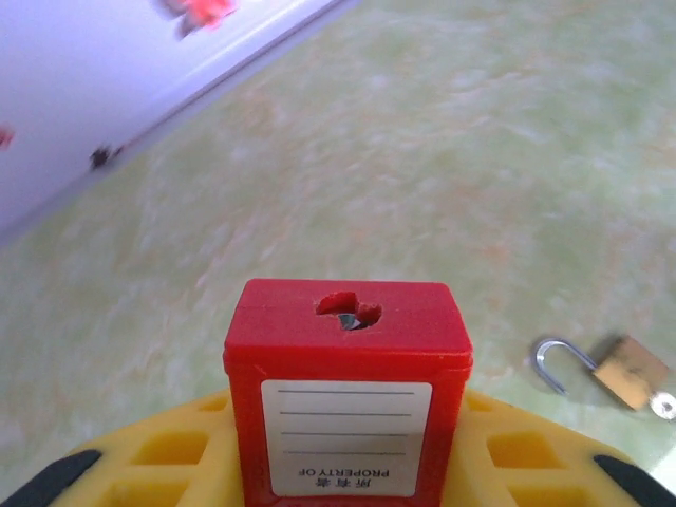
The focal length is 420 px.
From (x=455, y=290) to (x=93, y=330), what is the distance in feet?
1.181

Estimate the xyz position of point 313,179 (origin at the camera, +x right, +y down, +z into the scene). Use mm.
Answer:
(-27, -80, 450)

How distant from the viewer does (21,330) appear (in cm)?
42.3

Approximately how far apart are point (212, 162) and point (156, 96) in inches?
4.45

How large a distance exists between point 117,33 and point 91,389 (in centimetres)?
35.4

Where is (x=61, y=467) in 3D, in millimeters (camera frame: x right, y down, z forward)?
(-40, 31, 60)

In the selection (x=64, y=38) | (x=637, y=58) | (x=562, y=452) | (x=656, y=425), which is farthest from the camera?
(x=637, y=58)

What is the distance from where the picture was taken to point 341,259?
1.355 ft

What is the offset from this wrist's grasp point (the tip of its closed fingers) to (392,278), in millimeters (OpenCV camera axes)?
(51, -6, 306)

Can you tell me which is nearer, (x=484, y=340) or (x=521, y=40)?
(x=484, y=340)

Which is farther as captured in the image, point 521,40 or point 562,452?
point 521,40

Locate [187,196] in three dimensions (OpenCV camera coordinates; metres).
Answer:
(-0.167, -0.062, 0.460)

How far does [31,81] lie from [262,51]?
0.845ft

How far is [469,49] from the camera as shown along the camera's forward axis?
492 mm

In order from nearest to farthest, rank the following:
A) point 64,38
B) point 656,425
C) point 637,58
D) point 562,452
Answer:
point 562,452 → point 656,425 → point 64,38 → point 637,58

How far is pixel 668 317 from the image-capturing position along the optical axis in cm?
36.0

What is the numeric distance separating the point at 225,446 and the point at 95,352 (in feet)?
1.350

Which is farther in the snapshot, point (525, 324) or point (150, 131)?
point (150, 131)

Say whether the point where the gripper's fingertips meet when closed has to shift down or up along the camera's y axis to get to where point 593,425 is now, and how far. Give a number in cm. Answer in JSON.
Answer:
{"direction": "down", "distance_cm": 11.1}

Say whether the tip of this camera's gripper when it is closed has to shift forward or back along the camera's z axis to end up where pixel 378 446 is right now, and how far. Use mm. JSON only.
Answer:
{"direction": "back", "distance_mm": 24}

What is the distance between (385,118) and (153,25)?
26.5 cm

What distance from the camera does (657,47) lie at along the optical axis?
0.464 metres

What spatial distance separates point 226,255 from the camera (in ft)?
1.406

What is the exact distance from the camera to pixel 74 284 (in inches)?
17.14

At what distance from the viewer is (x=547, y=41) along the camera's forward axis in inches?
19.04

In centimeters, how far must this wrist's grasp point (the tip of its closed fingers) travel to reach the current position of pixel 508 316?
32.1

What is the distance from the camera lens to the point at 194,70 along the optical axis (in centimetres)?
50.0
